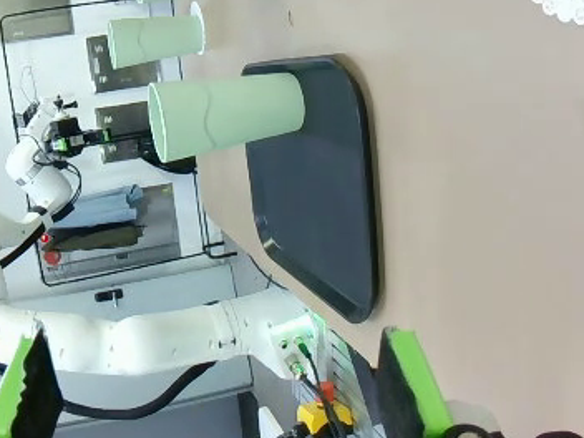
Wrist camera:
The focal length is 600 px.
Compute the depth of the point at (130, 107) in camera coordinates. Roughly 165.0 in
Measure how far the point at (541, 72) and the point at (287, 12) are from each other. Roughly 14.8 in
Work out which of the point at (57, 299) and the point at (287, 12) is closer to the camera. The point at (287, 12)
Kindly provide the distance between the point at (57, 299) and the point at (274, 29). Roughly 159.5 in
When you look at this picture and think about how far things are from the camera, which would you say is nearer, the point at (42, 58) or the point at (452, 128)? The point at (452, 128)
